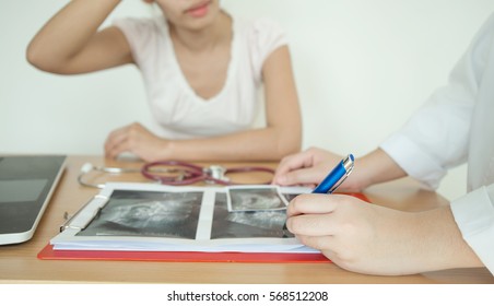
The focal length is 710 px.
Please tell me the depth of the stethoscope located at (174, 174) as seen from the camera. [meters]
0.990 meters.
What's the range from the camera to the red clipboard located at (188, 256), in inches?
26.3 inches.
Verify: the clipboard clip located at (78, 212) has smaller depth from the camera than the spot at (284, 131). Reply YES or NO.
YES.
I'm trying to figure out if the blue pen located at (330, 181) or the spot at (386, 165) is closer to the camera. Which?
The blue pen located at (330, 181).
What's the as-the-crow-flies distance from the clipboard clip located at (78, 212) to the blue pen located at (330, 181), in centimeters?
27.3 centimeters.
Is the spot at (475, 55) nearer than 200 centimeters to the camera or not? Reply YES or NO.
YES.
